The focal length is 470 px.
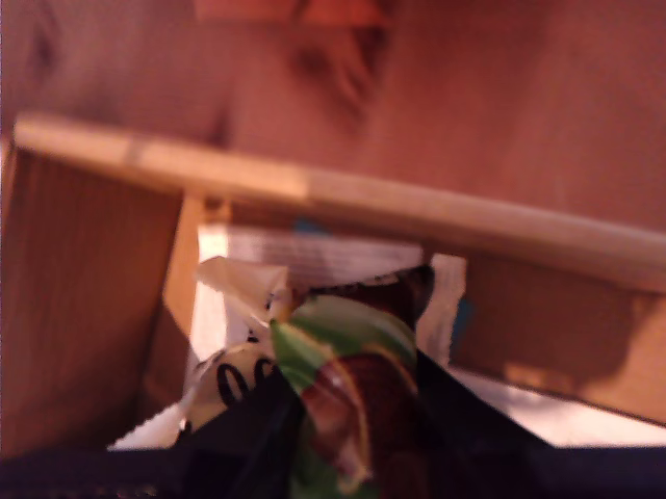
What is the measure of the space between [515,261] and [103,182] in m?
0.119

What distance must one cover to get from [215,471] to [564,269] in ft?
0.355

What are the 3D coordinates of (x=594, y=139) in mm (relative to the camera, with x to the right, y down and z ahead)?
(75, -34, 139)

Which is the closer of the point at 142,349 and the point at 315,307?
the point at 315,307

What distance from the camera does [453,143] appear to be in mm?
150

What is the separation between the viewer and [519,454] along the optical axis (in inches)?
2.30

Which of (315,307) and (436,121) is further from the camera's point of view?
(436,121)

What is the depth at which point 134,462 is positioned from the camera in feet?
0.186

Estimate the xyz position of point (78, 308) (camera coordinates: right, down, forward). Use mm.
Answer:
(-74, 15, 135)

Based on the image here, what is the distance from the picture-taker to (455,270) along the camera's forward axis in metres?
0.136

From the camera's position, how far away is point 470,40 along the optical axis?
148 mm

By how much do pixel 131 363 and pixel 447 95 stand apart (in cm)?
13.9

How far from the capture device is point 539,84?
0.143 meters

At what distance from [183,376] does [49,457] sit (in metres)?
0.113

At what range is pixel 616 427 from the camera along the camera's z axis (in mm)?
134

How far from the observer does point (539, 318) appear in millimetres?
138

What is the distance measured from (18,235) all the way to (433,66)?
0.126m

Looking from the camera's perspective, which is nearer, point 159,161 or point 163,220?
point 159,161

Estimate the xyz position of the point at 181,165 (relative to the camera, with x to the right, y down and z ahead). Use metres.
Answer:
(-0.036, -0.020, 0.107)

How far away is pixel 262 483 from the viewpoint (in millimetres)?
81

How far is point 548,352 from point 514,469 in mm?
87
